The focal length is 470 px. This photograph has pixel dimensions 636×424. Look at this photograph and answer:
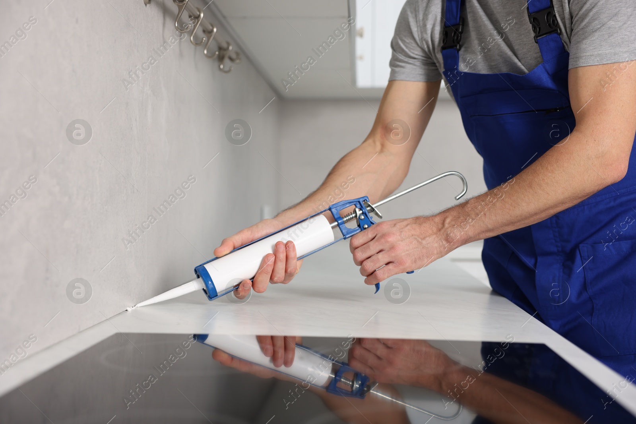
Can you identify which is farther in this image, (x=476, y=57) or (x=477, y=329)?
(x=476, y=57)

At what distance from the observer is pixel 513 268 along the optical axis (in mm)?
913

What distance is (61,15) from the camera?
551 mm

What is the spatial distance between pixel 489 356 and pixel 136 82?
0.68 meters

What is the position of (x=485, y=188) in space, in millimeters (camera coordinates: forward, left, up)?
(2592, -932, 128)

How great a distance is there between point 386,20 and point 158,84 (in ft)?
2.76

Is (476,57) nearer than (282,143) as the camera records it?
Yes

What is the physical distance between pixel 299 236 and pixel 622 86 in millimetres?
535

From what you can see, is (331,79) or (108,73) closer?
(108,73)

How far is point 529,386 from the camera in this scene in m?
0.48

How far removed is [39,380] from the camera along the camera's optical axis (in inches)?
18.2

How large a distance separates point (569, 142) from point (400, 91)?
0.51 metres

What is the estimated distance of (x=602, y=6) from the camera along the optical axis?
0.71m

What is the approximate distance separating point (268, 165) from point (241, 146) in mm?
543

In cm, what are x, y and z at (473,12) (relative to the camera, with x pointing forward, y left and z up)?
(96, -32, 41)

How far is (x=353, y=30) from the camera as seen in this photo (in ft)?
4.63

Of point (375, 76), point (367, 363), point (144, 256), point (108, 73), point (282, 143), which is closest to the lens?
point (367, 363)

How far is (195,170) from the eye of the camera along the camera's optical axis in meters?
1.15

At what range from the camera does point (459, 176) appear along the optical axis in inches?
35.9

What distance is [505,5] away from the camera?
907 millimetres

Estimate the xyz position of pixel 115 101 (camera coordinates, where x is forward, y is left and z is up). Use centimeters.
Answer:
(70, 30, 17)

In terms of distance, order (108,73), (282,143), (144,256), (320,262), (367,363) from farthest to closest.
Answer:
(282,143) → (320,262) → (144,256) → (108,73) → (367,363)

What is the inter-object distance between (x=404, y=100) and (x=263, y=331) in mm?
712
